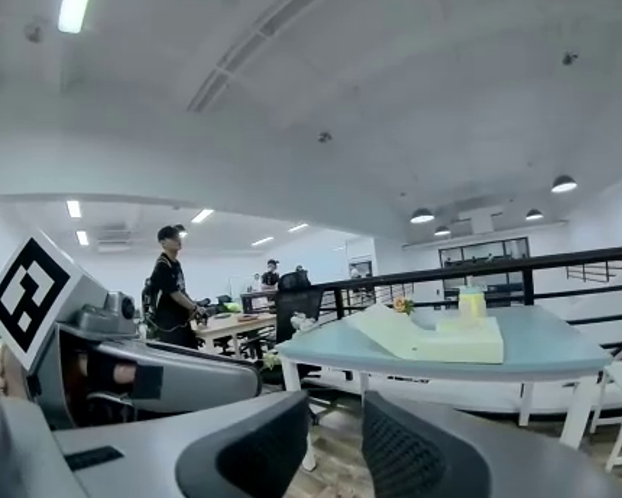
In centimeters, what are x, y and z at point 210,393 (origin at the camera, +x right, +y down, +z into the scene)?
(-6.3, 8.3, 10.8)

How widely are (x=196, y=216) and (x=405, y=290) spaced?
663.4 centimetres

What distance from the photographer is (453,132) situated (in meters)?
3.330

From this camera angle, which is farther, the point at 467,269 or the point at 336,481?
the point at 467,269

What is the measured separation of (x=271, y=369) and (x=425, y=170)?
4887mm

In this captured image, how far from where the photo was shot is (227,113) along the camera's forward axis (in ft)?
9.487

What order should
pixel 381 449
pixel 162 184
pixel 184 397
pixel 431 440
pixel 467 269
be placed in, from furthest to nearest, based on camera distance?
pixel 162 184 → pixel 467 269 → pixel 184 397 → pixel 381 449 → pixel 431 440

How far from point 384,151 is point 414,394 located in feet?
13.180

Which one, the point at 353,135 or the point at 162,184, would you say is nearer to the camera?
the point at 162,184

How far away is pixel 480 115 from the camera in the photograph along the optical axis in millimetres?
2842

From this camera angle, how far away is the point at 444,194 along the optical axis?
5.315 meters

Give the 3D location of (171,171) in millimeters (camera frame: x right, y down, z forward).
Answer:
(-1726, -992, 2505)

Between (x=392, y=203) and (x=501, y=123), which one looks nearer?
(x=501, y=123)

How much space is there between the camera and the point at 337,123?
3.342 meters

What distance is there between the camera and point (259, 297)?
9.277 feet

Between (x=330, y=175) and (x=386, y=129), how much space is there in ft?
4.368

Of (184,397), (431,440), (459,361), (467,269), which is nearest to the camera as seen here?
(431,440)

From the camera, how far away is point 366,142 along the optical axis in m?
3.738

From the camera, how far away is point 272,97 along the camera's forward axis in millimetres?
2802

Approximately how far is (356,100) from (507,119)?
2699 mm

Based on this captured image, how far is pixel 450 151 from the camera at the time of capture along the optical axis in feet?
12.454

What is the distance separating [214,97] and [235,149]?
2.508 ft

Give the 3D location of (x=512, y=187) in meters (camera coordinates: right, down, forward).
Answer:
(5.231, -1.867, 4.389)
